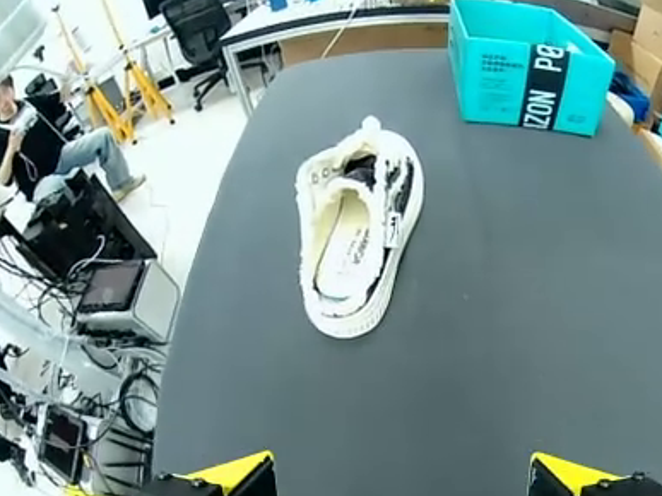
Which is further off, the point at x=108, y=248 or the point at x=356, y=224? the point at x=108, y=248
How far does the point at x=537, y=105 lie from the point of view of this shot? 45.3 cm
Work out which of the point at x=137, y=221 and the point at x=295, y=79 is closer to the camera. the point at x=295, y=79
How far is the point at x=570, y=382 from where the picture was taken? 24.7 cm
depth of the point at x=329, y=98 62.9 cm
